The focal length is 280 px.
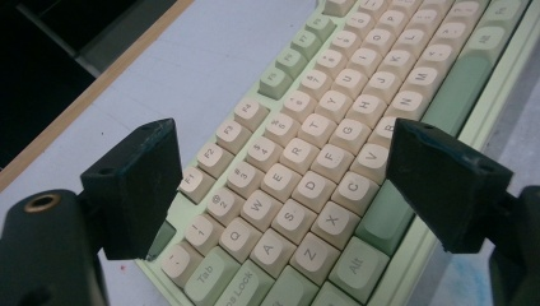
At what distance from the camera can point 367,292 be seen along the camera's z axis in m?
0.11

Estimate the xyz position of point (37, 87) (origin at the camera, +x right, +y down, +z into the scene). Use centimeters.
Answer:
(-114.8, -32.4, 135.7)

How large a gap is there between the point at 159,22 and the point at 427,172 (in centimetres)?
47.6

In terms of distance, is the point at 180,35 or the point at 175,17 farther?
the point at 175,17

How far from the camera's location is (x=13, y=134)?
1.39 metres

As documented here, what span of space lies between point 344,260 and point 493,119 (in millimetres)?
103

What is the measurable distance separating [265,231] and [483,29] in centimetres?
16.6

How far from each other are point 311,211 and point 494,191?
84 millimetres

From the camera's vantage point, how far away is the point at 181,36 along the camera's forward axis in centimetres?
35.5

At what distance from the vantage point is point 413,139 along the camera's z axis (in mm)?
78

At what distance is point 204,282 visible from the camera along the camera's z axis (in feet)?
0.44

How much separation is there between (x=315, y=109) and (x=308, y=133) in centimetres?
2.0

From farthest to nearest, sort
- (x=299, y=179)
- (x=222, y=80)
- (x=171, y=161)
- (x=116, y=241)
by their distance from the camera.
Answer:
1. (x=222, y=80)
2. (x=299, y=179)
3. (x=171, y=161)
4. (x=116, y=241)

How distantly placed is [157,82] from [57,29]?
134.8cm

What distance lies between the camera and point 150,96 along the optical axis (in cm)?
30.6

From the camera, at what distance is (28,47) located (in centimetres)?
125.6

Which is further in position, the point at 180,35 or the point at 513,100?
the point at 180,35

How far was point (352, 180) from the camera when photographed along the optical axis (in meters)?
0.14

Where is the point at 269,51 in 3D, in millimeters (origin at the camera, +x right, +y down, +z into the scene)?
(0, -98, 267)

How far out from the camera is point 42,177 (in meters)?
0.30

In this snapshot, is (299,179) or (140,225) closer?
(140,225)

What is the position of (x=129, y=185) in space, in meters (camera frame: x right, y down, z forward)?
(-0.036, 0.009, 0.072)

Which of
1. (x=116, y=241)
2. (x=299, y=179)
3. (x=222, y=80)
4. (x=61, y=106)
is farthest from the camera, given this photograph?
(x=61, y=106)
